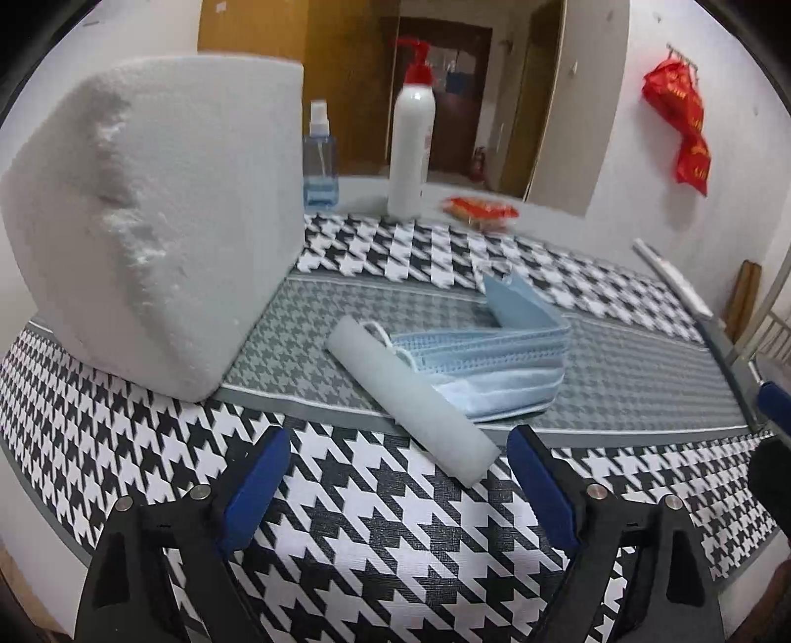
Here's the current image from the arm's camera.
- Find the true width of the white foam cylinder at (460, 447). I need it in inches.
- Approximately 0.9 in
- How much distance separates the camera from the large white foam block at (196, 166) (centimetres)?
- Approximately 8.9 cm
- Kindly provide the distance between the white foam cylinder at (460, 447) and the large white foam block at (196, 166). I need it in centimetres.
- Approximately 16.4 cm
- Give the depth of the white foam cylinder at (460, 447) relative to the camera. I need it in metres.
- Approximately 0.123 m
